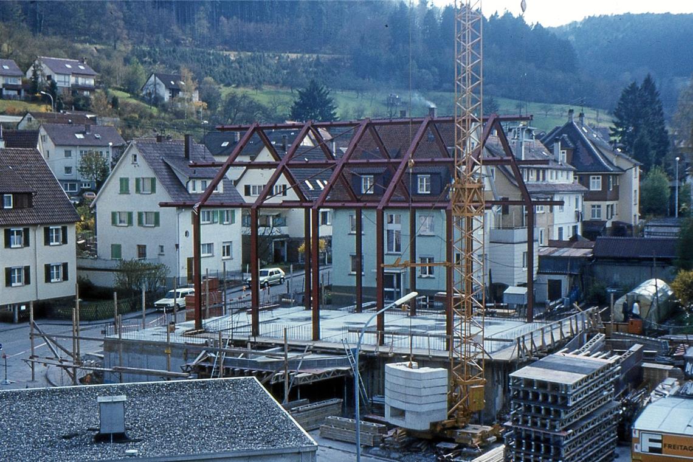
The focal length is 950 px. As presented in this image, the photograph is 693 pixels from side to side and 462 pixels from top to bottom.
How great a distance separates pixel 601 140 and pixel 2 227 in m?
50.4

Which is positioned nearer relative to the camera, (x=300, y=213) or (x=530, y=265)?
(x=530, y=265)

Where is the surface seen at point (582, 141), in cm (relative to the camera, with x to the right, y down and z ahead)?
(1772, -673, 7144)

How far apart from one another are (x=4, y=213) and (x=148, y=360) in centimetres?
1717

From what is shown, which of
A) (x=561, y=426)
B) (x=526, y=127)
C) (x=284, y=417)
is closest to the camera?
(x=284, y=417)

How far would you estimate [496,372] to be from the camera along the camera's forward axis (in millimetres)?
31578

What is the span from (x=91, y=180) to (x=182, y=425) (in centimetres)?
6236

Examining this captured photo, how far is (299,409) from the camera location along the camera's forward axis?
98.6 ft

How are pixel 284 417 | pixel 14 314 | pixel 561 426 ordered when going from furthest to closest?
pixel 14 314 → pixel 561 426 → pixel 284 417

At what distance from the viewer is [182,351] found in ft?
114

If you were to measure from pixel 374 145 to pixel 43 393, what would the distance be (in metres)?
34.3

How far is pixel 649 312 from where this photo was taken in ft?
132

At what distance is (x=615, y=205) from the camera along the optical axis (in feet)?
237

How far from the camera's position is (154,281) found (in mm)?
52719

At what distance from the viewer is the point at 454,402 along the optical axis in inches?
1183

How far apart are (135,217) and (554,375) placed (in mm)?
36687

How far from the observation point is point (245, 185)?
69250 mm

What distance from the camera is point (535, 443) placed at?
82.3 ft

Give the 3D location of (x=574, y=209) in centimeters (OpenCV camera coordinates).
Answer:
(1554, -147, 6500)

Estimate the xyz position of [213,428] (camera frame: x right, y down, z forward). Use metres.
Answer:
(-2.73, 4.07, 19.56)

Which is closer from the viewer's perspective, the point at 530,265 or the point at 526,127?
the point at 530,265

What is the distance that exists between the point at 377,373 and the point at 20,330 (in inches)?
830
